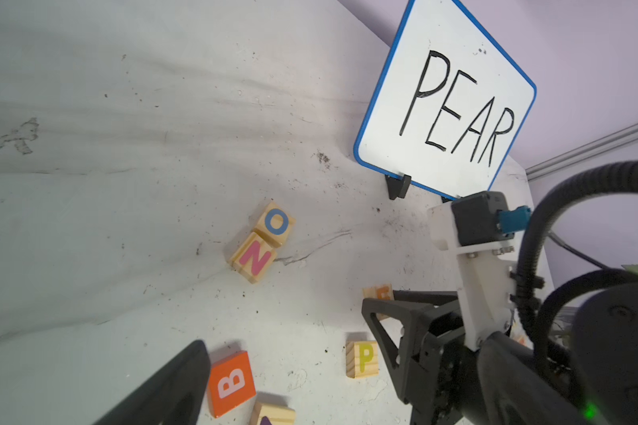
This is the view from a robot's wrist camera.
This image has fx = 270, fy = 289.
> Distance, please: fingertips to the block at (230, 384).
I estimate 146 millimetres.
